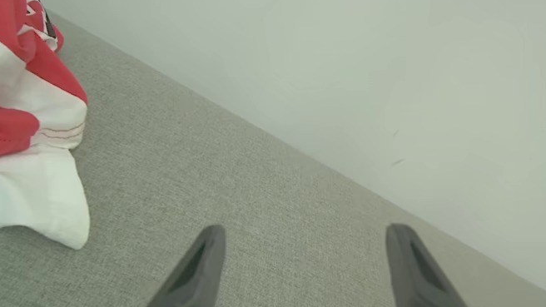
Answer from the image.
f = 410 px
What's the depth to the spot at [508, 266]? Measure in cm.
70.0

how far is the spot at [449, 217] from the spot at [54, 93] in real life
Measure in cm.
61.6

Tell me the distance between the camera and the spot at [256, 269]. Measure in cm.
25.5

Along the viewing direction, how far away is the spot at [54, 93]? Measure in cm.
25.3

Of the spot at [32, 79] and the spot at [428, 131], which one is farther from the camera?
spot at [428, 131]

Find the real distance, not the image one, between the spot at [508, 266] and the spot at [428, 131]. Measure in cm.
32.9

